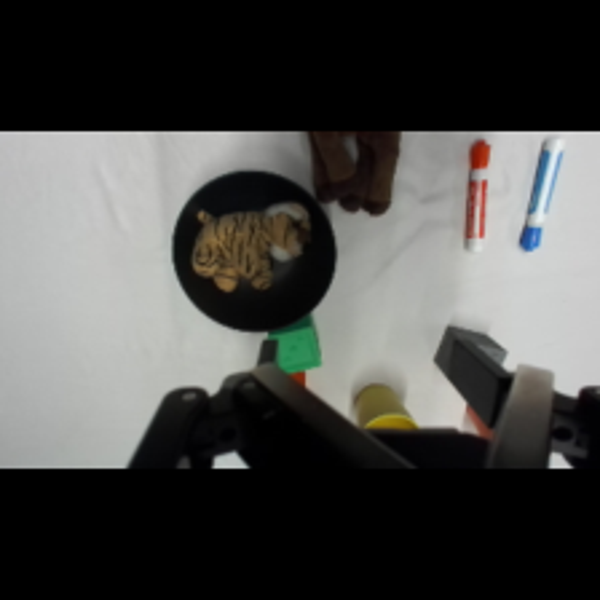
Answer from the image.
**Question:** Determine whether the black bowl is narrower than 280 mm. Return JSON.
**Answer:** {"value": true}

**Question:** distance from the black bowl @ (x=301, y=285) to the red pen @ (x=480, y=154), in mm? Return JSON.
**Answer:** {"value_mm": 254}

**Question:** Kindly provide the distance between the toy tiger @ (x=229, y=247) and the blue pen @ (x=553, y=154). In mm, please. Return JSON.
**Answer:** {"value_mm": 382}

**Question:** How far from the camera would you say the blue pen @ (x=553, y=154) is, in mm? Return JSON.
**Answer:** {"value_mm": 370}

